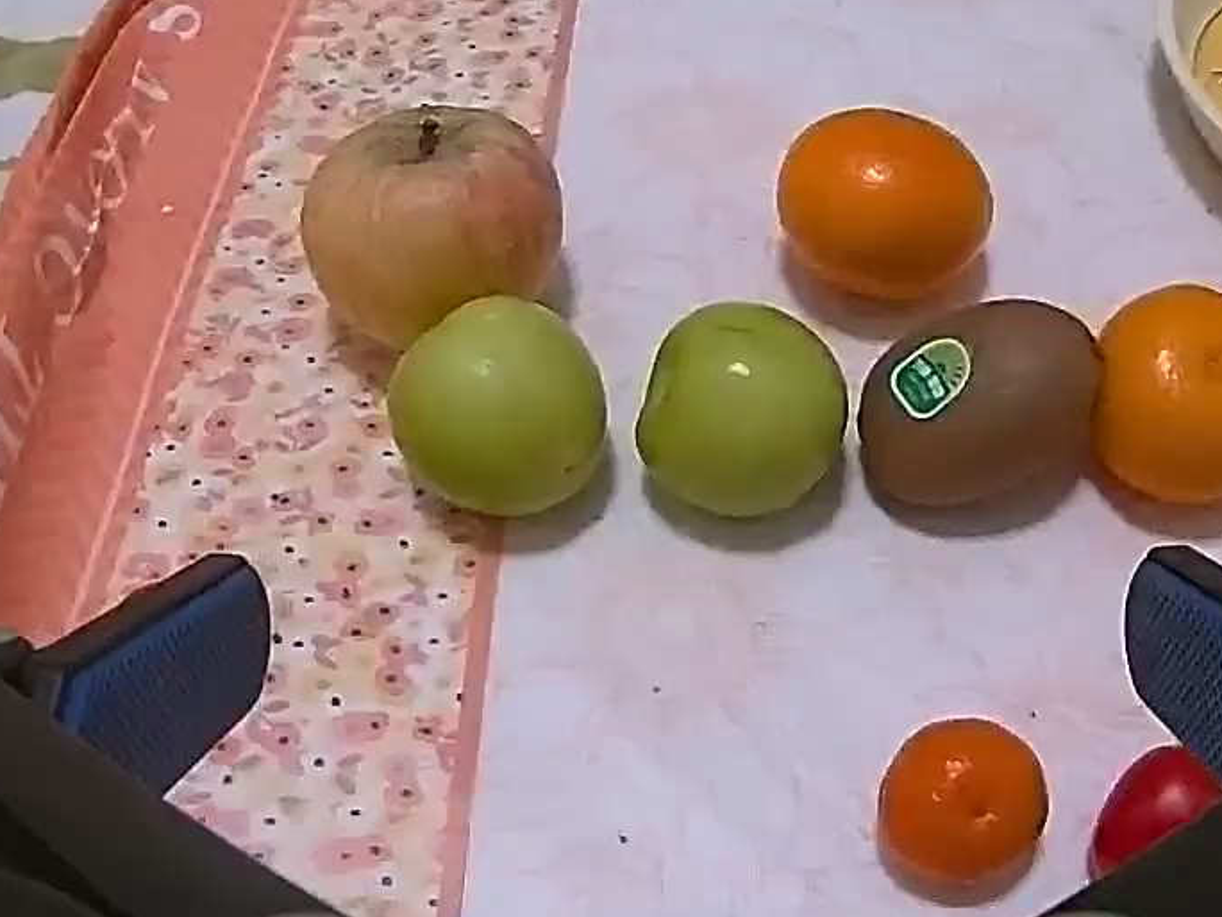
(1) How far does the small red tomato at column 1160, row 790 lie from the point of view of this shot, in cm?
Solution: around 26.5 cm
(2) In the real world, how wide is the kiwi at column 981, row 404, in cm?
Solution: around 6.0 cm
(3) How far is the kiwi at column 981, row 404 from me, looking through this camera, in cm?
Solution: around 32.0 cm
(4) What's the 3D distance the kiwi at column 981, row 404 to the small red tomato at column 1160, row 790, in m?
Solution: around 0.104 m
